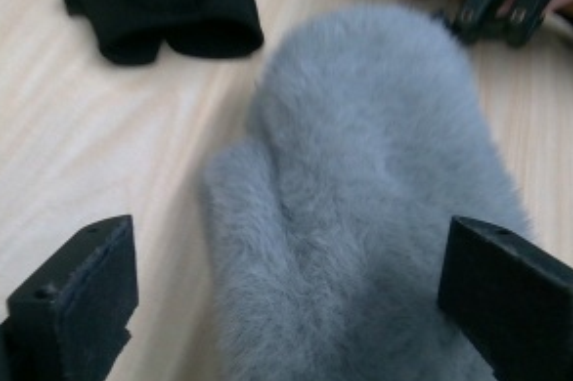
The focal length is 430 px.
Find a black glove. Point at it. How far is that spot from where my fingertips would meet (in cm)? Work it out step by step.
Where the fingertips would meet: pixel (288, 243), depth ≈ 11.4 cm
Black glove: pixel (192, 14), depth ≈ 20.1 cm
Ahead = object depth - fingertip depth = 20.1 - 11.4 = 8.7 cm
Right of the fingertips ≈ -3.8 cm
Down from the fingertips ≈ -10.3 cm
Total distance = sqrt(ahead^2 + right^2 + down^2) = sqrt(8.7^2 + (-3.8)^2 + (-10.3)^2) = 14.0 cm
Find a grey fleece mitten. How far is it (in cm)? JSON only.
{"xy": [362, 161], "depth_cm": 14.2}
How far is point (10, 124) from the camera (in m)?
0.179
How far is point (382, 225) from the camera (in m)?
0.132
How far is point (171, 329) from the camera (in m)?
0.155
